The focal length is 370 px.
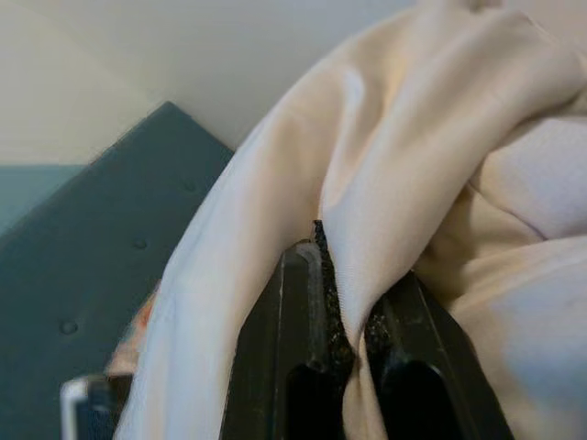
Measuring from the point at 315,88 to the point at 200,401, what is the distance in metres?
0.10

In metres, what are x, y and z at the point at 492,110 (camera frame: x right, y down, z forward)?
(0.046, -0.025, 0.088)

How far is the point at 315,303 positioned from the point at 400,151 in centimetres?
4.1

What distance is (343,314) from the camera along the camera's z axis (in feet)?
0.22

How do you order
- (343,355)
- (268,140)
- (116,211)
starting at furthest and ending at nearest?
(116,211) → (268,140) → (343,355)

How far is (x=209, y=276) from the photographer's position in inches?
3.65

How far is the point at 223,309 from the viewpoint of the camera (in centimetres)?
8.4

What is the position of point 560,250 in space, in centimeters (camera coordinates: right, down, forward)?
(5.2, 0.7, 7.4)

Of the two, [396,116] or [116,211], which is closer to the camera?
[396,116]

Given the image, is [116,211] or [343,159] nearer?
[343,159]

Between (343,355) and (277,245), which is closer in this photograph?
(343,355)

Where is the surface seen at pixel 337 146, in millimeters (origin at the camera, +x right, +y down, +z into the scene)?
(12, -20, 108)

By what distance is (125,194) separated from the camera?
85.2cm

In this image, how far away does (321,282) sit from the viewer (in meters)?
0.07

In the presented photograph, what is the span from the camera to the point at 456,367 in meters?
0.06

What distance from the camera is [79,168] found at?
852 millimetres

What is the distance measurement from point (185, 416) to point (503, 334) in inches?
2.60

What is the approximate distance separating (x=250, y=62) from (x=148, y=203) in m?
0.42

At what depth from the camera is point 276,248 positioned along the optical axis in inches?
3.66

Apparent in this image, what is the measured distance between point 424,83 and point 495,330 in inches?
2.45

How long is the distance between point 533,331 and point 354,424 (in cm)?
3.6

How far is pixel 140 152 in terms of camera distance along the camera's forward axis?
900 mm

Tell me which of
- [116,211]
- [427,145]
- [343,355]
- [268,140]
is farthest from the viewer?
[116,211]
